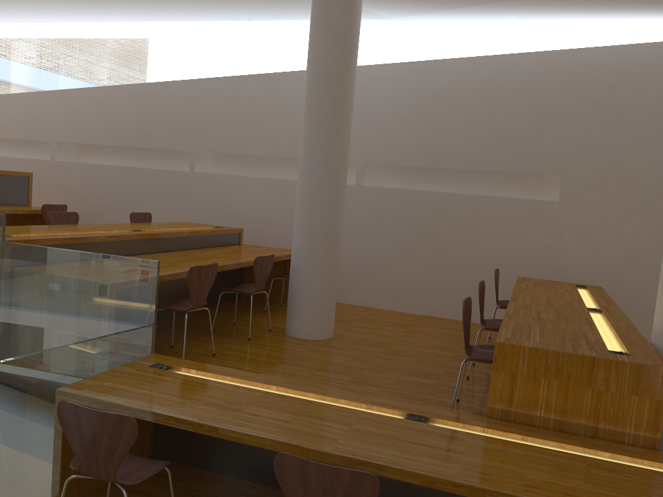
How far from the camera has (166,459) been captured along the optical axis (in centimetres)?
349

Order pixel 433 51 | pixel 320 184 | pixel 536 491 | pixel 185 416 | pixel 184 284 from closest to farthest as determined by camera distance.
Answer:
1. pixel 536 491
2. pixel 185 416
3. pixel 320 184
4. pixel 184 284
5. pixel 433 51

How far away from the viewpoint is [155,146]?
7720 mm

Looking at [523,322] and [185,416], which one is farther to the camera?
[523,322]

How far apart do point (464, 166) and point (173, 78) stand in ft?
12.8

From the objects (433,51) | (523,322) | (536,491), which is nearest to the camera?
(536,491)

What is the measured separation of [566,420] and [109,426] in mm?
2027

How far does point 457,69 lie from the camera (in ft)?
21.1

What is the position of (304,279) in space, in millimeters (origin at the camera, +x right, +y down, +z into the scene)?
(-227, 264, 5090)

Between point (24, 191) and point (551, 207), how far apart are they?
614cm

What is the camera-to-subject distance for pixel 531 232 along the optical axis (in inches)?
247

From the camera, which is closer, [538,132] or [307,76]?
[307,76]

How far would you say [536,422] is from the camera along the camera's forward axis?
2.85 meters

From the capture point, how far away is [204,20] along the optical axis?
24.3 feet

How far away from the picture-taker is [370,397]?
305 cm

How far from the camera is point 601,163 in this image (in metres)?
6.02

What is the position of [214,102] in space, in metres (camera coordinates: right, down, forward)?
(-1.45, -1.80, 7.41)

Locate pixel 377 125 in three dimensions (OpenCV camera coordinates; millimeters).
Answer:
(521, -1384, 6750)

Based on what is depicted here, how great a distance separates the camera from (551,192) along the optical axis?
6.39 m

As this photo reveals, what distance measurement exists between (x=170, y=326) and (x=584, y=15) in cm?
497

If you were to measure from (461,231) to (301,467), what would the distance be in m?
4.77

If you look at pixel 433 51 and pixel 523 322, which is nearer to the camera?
pixel 523 322

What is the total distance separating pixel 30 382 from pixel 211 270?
5.30ft
